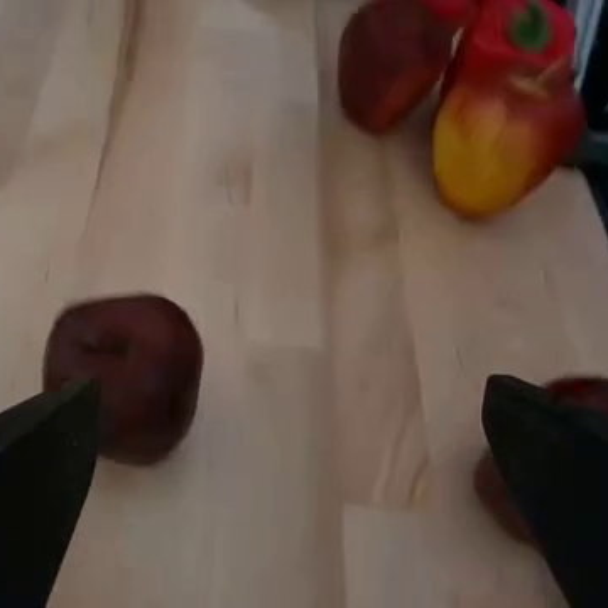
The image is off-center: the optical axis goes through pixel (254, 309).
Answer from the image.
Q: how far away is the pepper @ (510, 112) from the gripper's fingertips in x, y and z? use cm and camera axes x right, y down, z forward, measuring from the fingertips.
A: (12.6, -12.3, 17.8)
